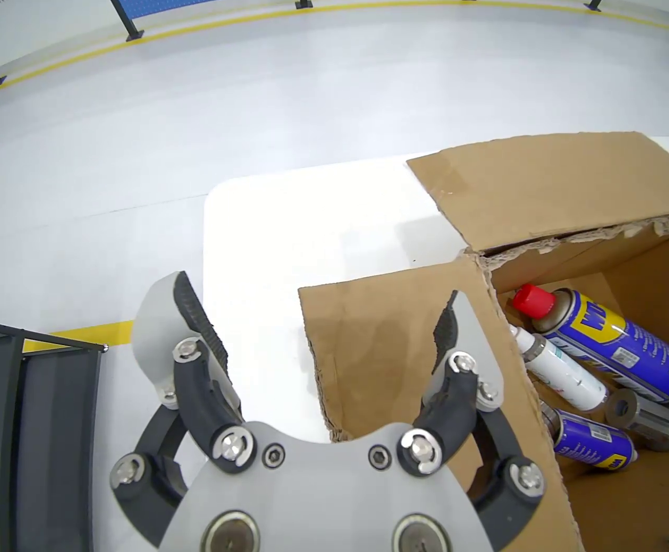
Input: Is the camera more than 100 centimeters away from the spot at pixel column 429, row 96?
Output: yes
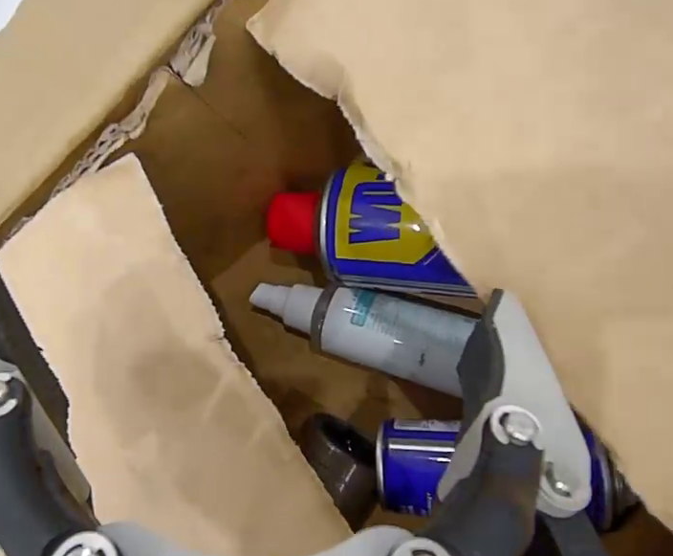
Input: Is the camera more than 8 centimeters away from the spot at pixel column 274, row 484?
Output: yes
